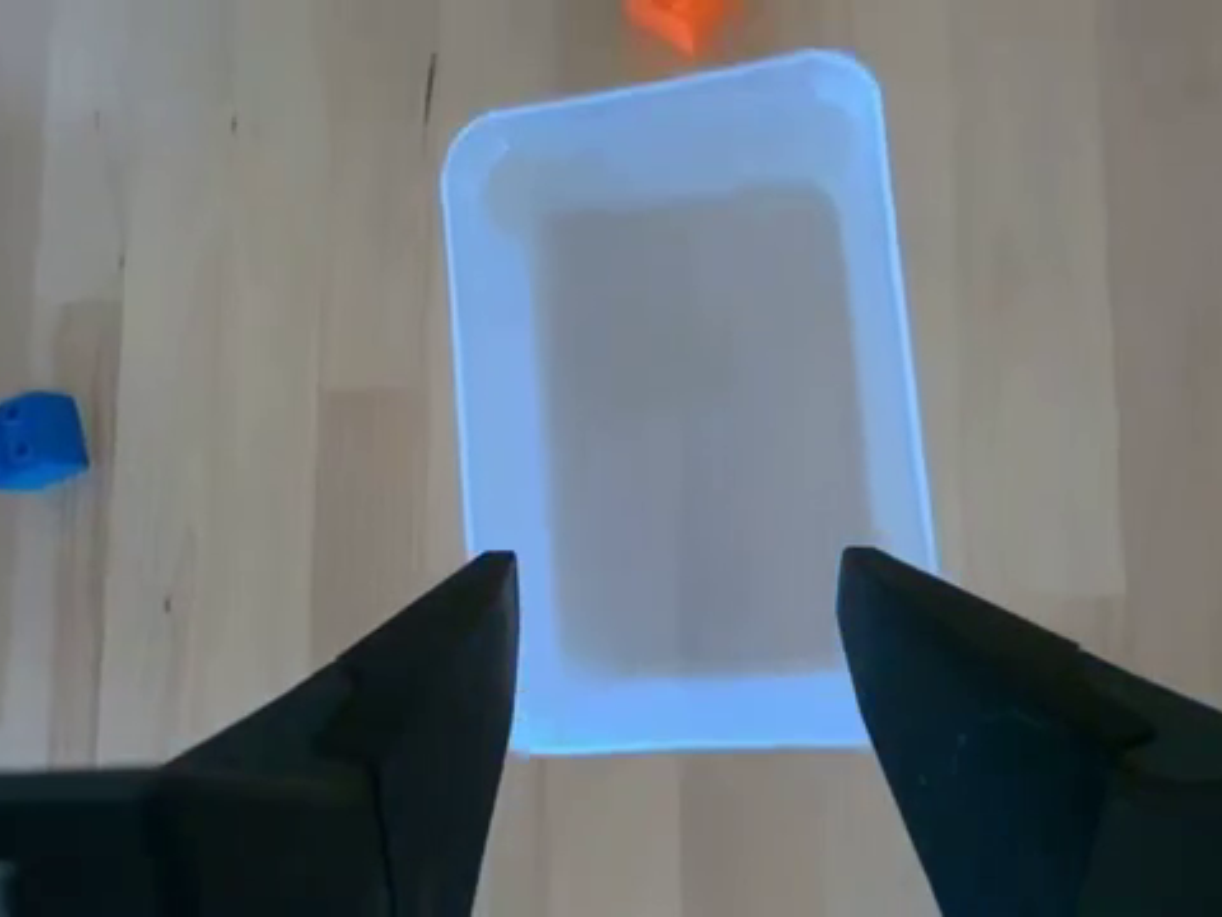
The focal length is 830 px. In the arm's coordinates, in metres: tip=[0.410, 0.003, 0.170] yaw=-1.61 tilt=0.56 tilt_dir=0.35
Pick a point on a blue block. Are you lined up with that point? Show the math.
Blue block: pixel (31, 434)
Spot straight below the gripper: (767, 593)
Error right in the image ≈ -0.285 m
Error up in the image ≈ 0.059 m
Image right, in the arm's axes = (cos(yaw), sin(yaw)) = (cos(-1.61), sin(-1.61)) = (-0.039, -0.999)
Image up, in the arm's axes = (-sin(yaw), cos(yaw)) = (0.999, -0.039)
Move = error right × image right + error up × image up = -0.285 × (-0.039, -0.999) + 0.059 × (0.999, -0.039) = (0.070, 0.282) m
Goal = tip + move = (0.410, 0.003) + (0.070, 0.282) = (0.480, 0.285) m
Distance to move = √(0.070² + 0.282²) = 0.291 m
Lined up (within 0.02 m)? 0.291 ≥ 0.02, so no
